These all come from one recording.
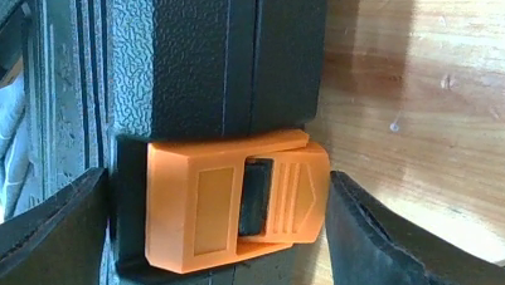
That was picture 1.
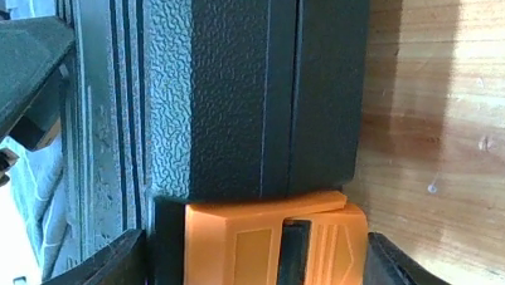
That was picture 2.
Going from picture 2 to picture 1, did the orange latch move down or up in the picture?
up
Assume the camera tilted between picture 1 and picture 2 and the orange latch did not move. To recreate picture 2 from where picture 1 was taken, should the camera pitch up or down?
up
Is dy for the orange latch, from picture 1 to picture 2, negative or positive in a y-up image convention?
negative
